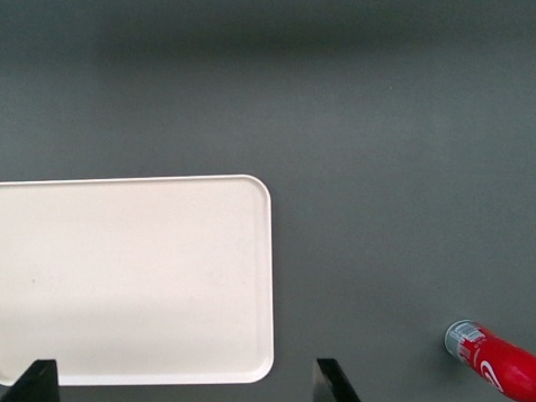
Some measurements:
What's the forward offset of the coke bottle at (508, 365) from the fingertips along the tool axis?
27.7 centimetres.
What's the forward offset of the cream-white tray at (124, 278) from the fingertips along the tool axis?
39.9 centimetres.
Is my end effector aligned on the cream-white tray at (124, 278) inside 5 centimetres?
No.
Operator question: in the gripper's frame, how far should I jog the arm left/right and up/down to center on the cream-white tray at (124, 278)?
10.2 centimetres left, 7.7 centimetres down.
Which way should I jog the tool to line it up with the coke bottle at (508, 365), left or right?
Right.
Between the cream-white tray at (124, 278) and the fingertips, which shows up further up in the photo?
The cream-white tray at (124, 278).
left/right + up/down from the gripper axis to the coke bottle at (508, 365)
31.9 centimetres right, 13.6 centimetres down.
